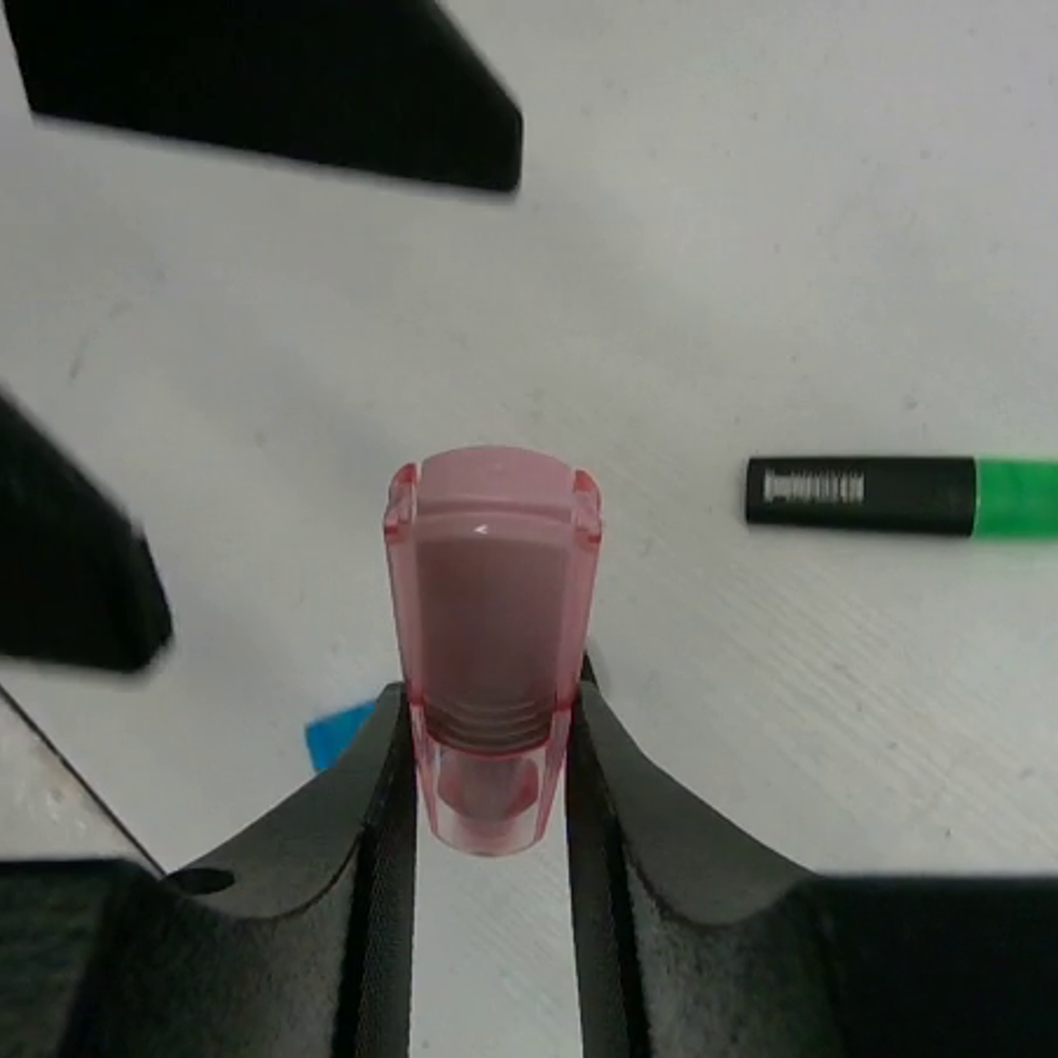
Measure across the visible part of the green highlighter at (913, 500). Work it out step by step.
True size ~ 2.5 cm
Opposite edges: (912, 533), (915, 458)
Apparent size = sqrt((915 - 912)**2 + (533 - 458)**2) = 75 px
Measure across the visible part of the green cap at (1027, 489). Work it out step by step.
True size ~ 2.5 cm
Opposite edges: (1026, 536), (1029, 461)
Apparent size = sqrt((1029 - 1026)**2 + (536 - 461)**2) = 75 px
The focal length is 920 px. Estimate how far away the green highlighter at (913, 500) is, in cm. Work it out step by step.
Distance from the camera = focal length * true size / apparent size = 920 * 2.5 / 75 = 30.7 cm
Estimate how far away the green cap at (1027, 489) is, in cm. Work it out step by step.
Distance from the camera = focal length * true size / apparent size = 920 * 2.5 / 75 = 30.7 cm
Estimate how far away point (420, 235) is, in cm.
37.3
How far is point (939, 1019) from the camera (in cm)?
3.2
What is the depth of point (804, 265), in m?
0.34
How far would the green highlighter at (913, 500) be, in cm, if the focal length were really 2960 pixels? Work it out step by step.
Distance from the camera = focal length * true size / apparent size = 2960 * 2.5 / 75 = 98.7 cm
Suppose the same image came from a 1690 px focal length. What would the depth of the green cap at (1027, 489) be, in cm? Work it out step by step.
Distance from the camera = focal length * true size / apparent size = 1690 * 2.5 / 75 = 56.3 cm
